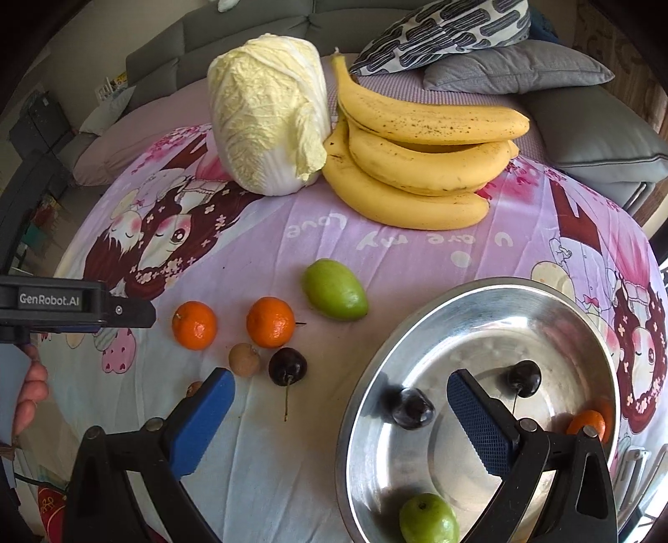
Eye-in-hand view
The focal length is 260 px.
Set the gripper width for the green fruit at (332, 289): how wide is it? 3.6 cm
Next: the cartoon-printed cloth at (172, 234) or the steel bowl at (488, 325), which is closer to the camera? the steel bowl
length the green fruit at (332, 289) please 5.1 cm
